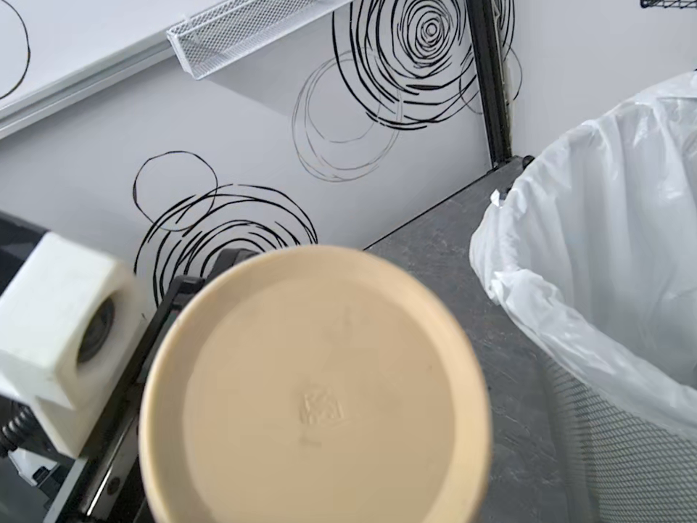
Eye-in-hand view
Farther one, pixel (618, 349) or pixel (690, 203)?
Answer:
pixel (690, 203)
What's the difference between how far pixel (615, 422) is and how far pixel (103, 276) is from the camera (mm)? Digits only.
Answer:
106
Give the range difference of pixel (648, 223) relative to pixel (217, 384). Use mm. Digits only.
Answer:
235
Checking: how far is pixel (695, 228) from my camera right now (mm)? Digits only.
Answer:
342
Distance of pixel (648, 223) relative to pixel (217, 384) (mm)? Digits only.
Answer:
342
